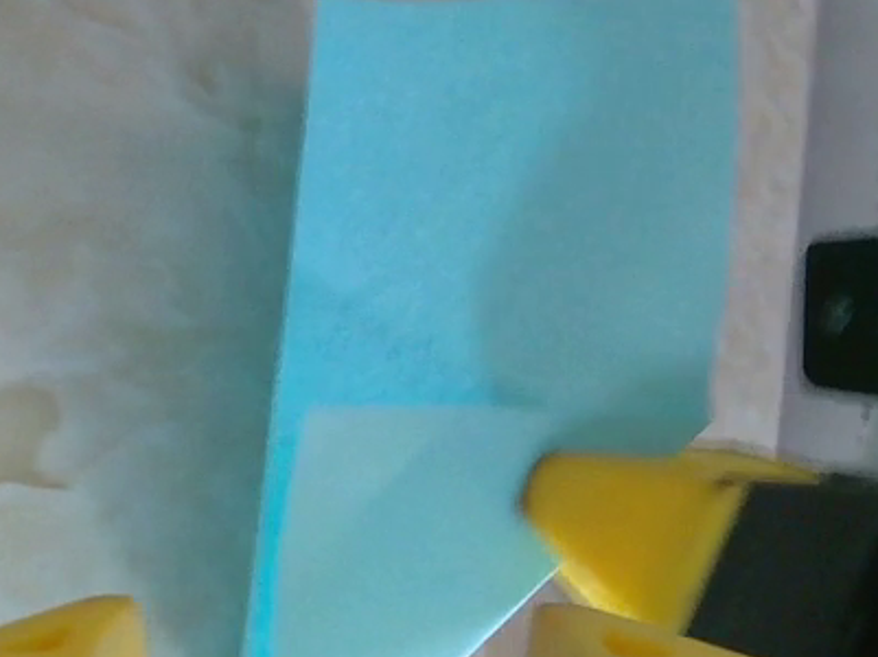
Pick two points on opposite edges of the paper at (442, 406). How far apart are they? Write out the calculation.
Real size: about 9.1 cm
Edges: (276, 387), (693, 436)
Size in pixels = sqrt((693 - 276)^2 + (436 - 387)^2) = 420 px
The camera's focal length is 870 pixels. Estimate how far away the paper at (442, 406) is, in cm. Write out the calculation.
Depth = focal length * real size / size in pixels = 870 * 9.1 / 420 = 18.9 cm
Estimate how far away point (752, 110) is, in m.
0.54
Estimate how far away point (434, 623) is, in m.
0.17
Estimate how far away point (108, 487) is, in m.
0.22
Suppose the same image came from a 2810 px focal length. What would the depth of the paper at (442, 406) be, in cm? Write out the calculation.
Depth = focal length * real size / size in pixels = 2810 * 9.1 / 420 = 60.9 cm
